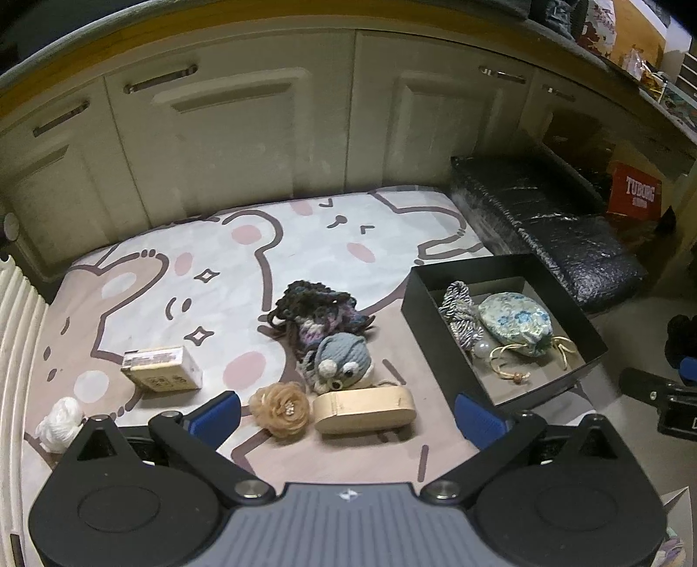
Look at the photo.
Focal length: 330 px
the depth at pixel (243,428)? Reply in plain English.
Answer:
It's about 0.290 meters away.
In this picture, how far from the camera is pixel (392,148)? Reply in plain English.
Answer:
Depth: 0.500 meters.
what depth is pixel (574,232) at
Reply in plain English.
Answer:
0.407 meters, roughly.
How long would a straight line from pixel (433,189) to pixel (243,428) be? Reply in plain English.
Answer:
About 0.527 meters, straight-line.
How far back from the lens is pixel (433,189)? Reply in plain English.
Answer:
About 0.575 meters from the camera.
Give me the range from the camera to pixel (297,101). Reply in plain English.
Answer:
I'd estimate 0.389 meters.
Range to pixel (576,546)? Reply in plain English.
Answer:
Roughly 0.035 meters from the viewpoint.
